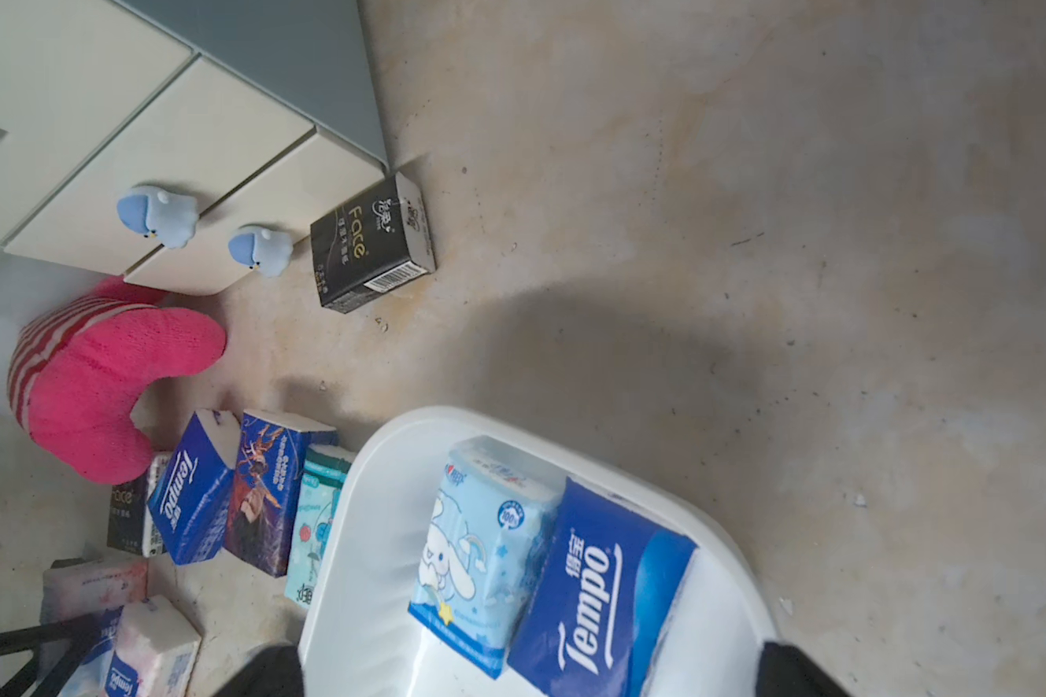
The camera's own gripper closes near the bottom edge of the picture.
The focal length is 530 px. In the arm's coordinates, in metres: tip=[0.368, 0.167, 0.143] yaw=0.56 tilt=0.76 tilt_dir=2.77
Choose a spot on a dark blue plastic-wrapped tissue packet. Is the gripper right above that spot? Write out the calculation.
Dark blue plastic-wrapped tissue packet: pixel (618, 561)
Spot straight below the gripper: (650, 571)
Offset right in the picture ≈ -0.011 m
Offset up in the picture ≈ 0.002 m
Picture right, in the arm's axes = (cos(yaw), sin(yaw)) = (cos(0.56), sin(0.56)) = (0.847, 0.531)
Picture up, in the arm's axes = (-sin(yaw), cos(yaw)) = (-0.531, 0.847)
Move = offset right * picture right + offset up * picture up = -0.011 * (0.847, 0.531) + 0.002 * (-0.531, 0.847) = (-0.010, -0.004) m
New position = tip + move = (0.368, 0.167) + (-0.010, -0.004) = (0.358, 0.163) m
Length of the move = sqrt((-0.010)^2 + (-0.004)^2) = 0.011 m
Lined up (within 0.02 m)? 0.011 < 0.02, so yes
